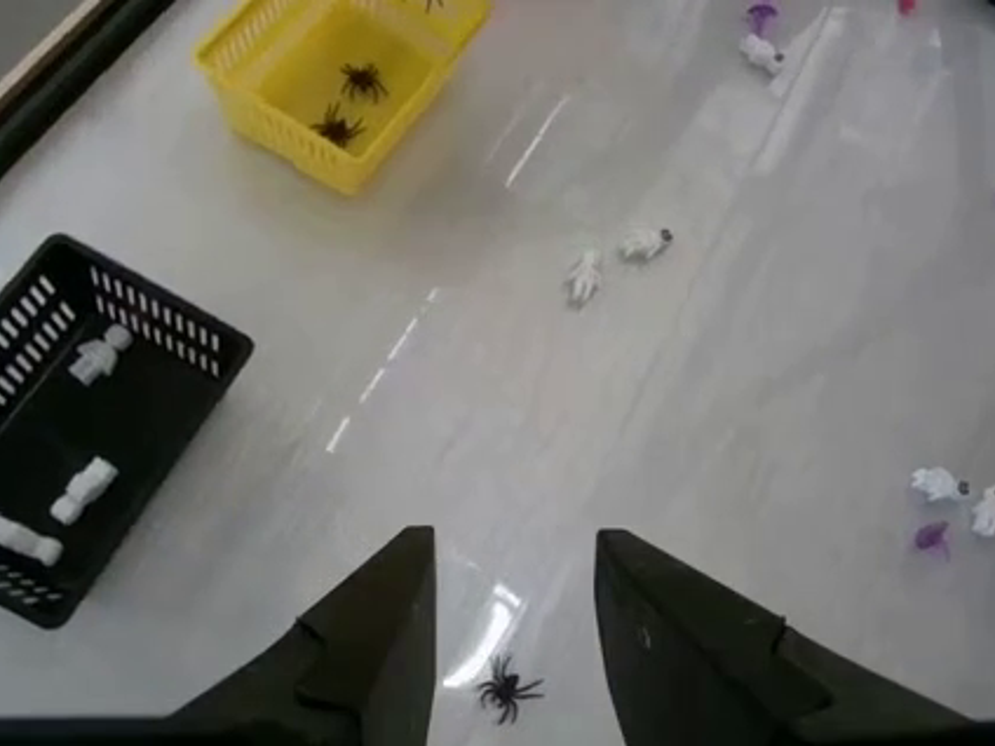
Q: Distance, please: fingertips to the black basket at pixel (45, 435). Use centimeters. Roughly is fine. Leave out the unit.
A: 34
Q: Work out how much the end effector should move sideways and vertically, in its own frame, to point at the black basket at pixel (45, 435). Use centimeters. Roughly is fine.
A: 21 to the left; 8 down
